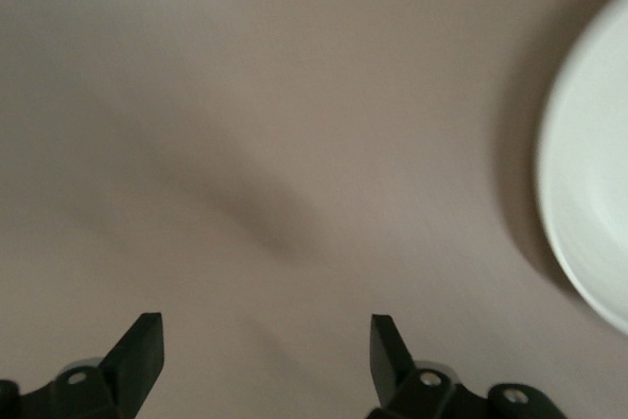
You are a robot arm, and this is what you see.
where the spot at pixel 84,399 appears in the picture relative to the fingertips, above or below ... below
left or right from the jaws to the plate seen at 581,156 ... right
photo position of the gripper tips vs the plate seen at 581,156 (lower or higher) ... lower
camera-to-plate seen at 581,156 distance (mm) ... 213
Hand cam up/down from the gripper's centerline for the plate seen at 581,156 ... up
